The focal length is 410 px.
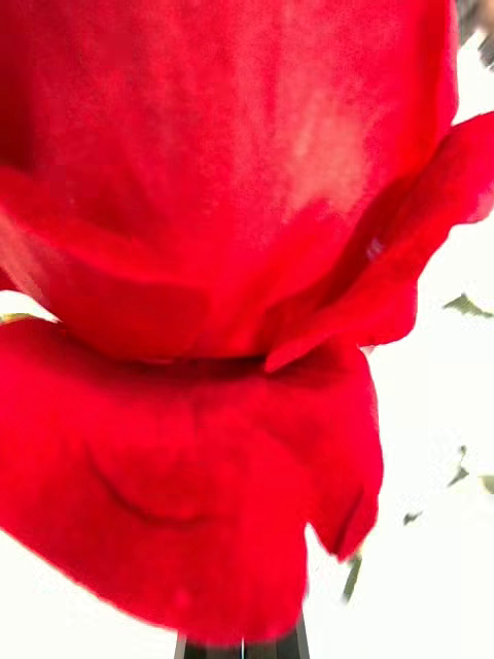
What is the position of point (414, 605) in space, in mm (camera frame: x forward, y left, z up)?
(366, -155, -254)

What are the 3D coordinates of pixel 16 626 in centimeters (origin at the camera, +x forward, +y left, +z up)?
(25.4, 14.5, -18.9)

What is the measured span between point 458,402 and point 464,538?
6.49 inches

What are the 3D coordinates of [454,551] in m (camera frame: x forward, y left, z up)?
(0.410, -0.215, -0.228)

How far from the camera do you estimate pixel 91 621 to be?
270mm

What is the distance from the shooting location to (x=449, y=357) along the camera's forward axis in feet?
1.78

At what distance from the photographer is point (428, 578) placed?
0.38 m

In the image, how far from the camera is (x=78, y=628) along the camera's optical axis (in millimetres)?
265

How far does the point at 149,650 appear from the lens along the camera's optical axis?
27.5 centimetres

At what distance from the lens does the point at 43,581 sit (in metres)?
0.27

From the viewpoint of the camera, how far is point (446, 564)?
1.308 feet

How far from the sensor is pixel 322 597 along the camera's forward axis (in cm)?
33.7

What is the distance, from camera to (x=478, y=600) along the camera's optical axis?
0.40m

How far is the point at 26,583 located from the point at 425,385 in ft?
1.49

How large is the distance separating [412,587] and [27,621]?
323mm

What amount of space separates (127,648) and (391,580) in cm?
23.7

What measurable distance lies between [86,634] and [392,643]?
253mm
